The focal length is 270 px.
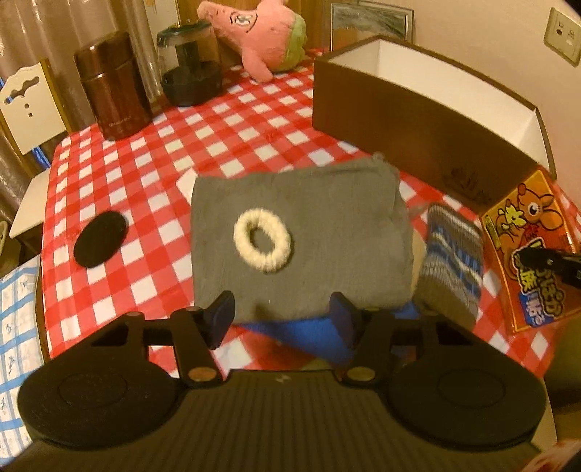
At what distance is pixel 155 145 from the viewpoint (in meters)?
0.397

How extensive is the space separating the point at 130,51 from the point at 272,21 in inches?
10.87

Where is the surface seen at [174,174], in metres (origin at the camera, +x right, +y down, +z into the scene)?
(-0.152, -0.081, 0.353)

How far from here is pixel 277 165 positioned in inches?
13.94

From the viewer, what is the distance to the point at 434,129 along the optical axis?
26.4 cm

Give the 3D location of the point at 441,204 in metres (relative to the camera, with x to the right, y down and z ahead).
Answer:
(0.182, -0.031, 0.271)

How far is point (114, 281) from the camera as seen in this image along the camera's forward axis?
26.0 cm

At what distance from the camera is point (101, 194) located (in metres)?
0.338

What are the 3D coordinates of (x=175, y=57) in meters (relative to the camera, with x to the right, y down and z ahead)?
(-0.190, -0.311, 0.381)

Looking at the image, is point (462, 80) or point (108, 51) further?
point (462, 80)

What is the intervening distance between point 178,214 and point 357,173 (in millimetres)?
212

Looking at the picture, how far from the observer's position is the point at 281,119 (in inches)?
16.32

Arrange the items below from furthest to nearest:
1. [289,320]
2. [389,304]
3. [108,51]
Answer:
[108,51]
[289,320]
[389,304]

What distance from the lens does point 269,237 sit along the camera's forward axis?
21.9 cm

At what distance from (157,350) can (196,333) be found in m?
0.179

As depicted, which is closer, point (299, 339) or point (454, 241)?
point (299, 339)

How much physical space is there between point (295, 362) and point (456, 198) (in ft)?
0.942

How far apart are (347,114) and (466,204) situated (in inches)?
8.02

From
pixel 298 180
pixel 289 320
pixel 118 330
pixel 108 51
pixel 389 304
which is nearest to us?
pixel 118 330

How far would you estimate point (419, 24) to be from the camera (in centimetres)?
44.8

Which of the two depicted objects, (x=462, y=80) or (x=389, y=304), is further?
(x=462, y=80)

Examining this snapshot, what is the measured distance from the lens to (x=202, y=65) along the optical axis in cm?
41.4
